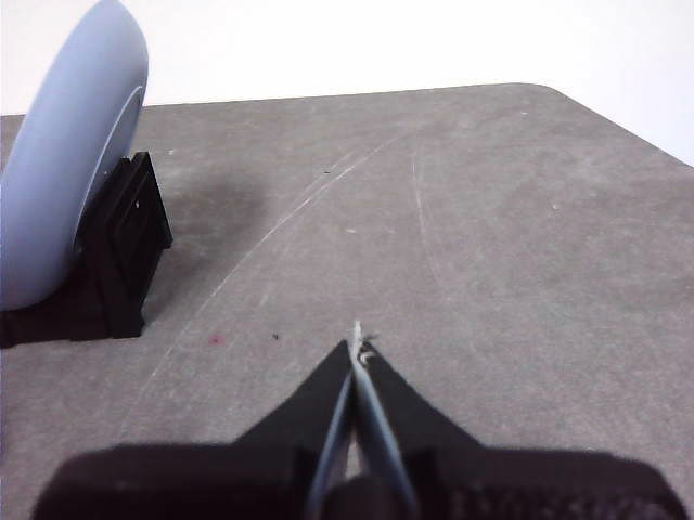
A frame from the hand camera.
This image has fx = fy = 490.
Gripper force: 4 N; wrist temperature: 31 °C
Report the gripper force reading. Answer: The gripper force reading is 4 N.
Quick one: the surface at (101, 441) or the surface at (411, 158), which is farther out from the camera? Answer: the surface at (411, 158)
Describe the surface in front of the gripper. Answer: It is a flat, mottled grey surface with a few scratches and specks, against a plain white background.
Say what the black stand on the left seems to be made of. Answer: The black stand seems to be made of plastic.
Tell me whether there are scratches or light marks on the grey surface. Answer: Yes, there are.
